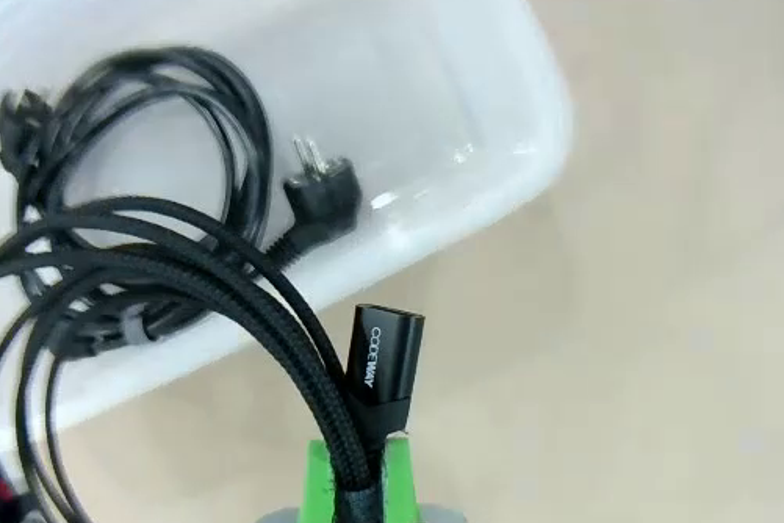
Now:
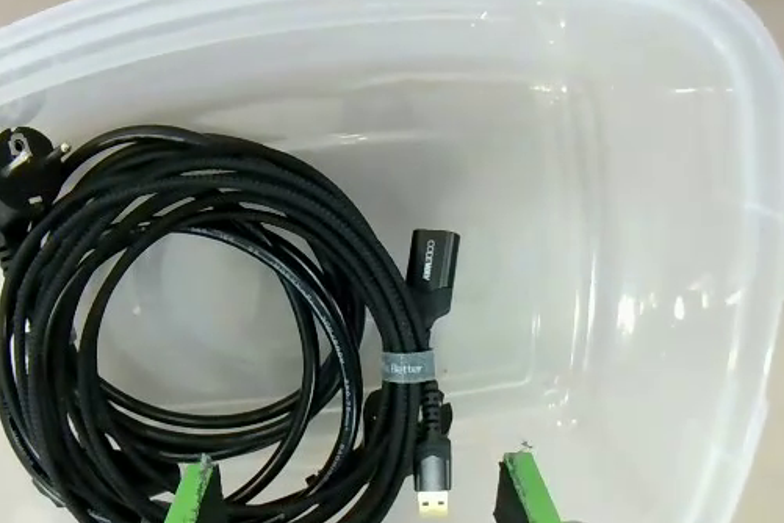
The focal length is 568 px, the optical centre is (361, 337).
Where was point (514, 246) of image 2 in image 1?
[367, 53]
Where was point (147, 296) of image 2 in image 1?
[125, 188]
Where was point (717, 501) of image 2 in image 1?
[536, 67]
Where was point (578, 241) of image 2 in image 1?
[410, 28]
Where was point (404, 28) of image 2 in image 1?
out of view
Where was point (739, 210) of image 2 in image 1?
out of view
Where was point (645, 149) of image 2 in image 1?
out of view
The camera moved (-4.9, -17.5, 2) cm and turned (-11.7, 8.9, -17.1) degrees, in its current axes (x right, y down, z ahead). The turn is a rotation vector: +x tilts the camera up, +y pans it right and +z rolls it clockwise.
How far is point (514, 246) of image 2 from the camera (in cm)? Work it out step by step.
Same point in image 1: (367, 53)
Lens distortion: too large to triangulate
Depth by eye ≈ 23.6 cm
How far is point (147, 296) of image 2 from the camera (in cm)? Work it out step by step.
Same point in image 1: (125, 188)
Lens distortion: too large to triangulate
Depth by eye ≈ 24.4 cm
